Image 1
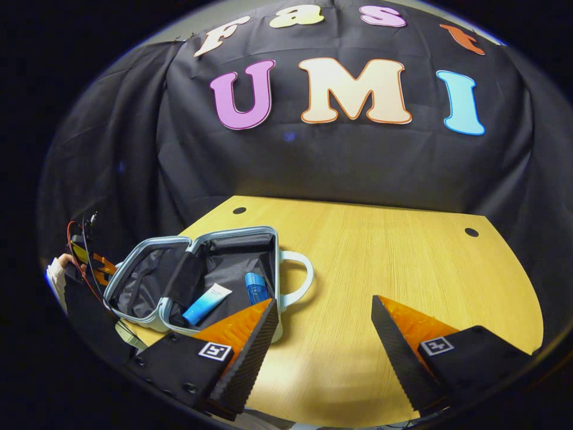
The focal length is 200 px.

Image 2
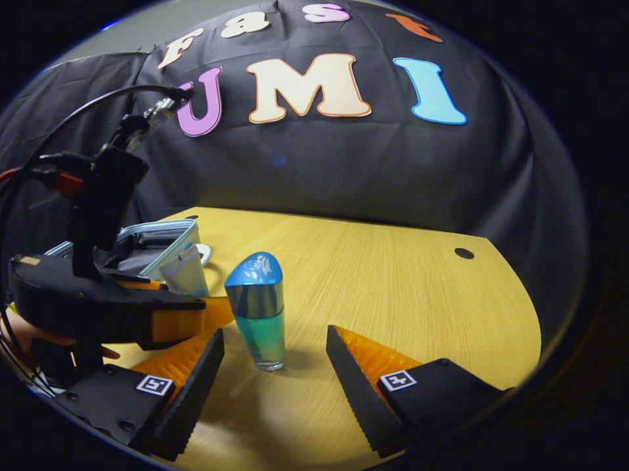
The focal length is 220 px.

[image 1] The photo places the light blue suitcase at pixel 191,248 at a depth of 0.44 m.
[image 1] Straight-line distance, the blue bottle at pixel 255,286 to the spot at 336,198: 0.50 m.
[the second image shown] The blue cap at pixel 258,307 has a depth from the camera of 0.13 m.
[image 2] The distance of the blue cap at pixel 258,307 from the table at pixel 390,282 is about 0.27 m.
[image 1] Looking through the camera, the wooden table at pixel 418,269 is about 0.36 m away.
